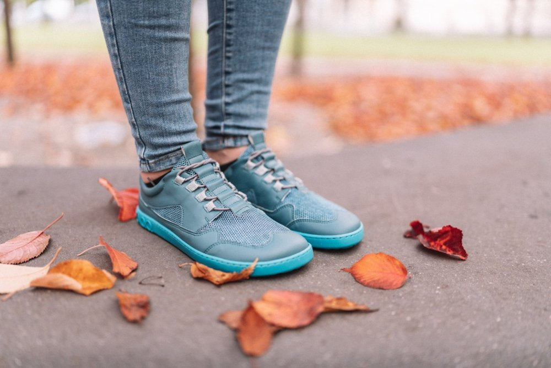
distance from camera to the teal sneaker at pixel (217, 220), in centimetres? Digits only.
79.8
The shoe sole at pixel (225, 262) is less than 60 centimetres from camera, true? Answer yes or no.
No.
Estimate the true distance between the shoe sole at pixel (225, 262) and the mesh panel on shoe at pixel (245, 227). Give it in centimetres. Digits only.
5.2
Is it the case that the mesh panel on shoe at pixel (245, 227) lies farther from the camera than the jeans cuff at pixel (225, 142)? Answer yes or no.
No.
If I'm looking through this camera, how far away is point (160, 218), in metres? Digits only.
0.851
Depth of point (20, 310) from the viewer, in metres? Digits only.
0.682
